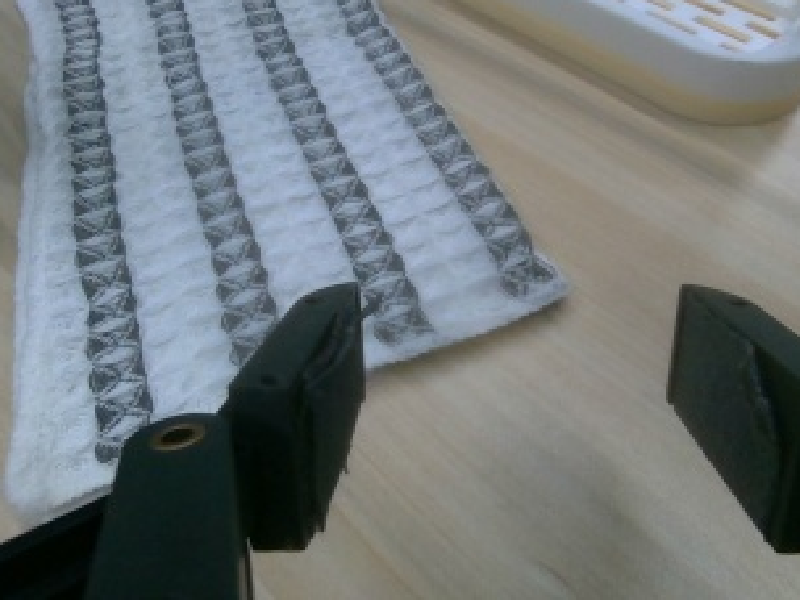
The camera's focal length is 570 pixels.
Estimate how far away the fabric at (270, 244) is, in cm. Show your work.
True size ≈ 15.5 cm
Opposite edges: (22, 244), (530, 244)
Apparent size = 530 - 22 = 508 px
Distance = focal length · true size / apparent size = 570 · 15.5 / 508 = 17.4 cm
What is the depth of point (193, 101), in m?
0.205
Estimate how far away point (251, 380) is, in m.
0.067
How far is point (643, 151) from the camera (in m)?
0.189
